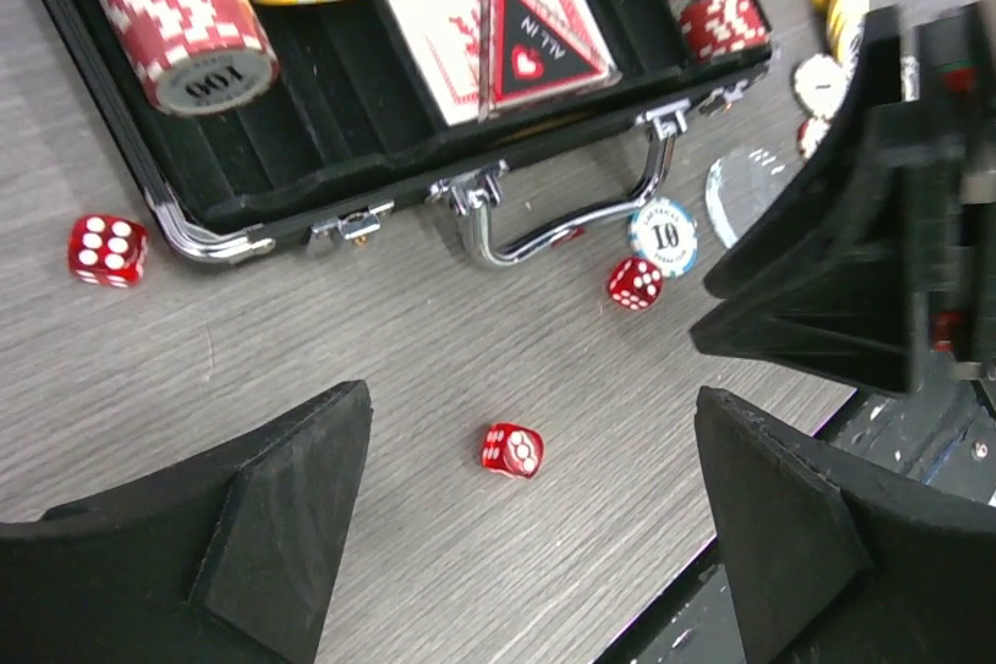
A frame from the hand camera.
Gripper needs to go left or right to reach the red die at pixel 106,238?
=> To grasp the red die at pixel 106,238, the jaws have to slide left.
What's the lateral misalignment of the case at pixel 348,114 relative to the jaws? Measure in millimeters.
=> The TCP must translate sideways to align with the case at pixel 348,114, by 63 mm left.
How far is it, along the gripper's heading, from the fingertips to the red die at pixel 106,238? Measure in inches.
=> Along the tool axis, the red die at pixel 106,238 sits beyond the tool tip by 2.1 in.
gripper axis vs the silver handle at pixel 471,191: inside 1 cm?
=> No
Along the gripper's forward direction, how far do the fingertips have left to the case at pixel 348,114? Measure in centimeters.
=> Counting only the direction the gripper points, the case at pixel 348,114 is ahead of the jaw tips by 11.1 cm.
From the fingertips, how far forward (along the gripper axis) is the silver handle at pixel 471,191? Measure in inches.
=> The forward distance from the fingertips along the tool axis to the silver handle at pixel 471,191 is 3.9 in.
